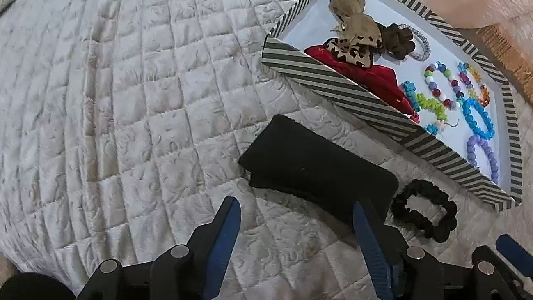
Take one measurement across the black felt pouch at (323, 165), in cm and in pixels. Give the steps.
True size ≈ 4.2 cm
Opposite edges: (306, 199), (335, 144)
Apparent size = √((335 − 306)² + (199 − 144)²) = 62 px
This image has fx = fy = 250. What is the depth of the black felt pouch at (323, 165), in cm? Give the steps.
Distance from the camera = focal length × true size ÷ apparent size = 250 × 4.2 ÷ 62 = 16.9 cm
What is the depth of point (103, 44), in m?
0.181
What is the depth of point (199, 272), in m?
0.069
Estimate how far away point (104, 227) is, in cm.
12.9
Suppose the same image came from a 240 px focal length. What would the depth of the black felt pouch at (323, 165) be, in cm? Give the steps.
Distance from the camera = focal length × true size ÷ apparent size = 240 × 4.2 ÷ 62 = 16.3 cm
